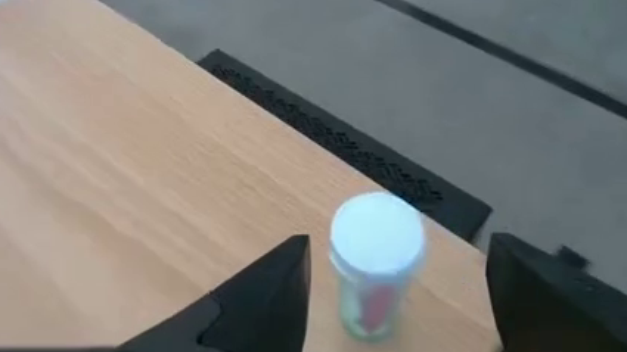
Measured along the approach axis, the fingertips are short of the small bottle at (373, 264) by 2 cm.
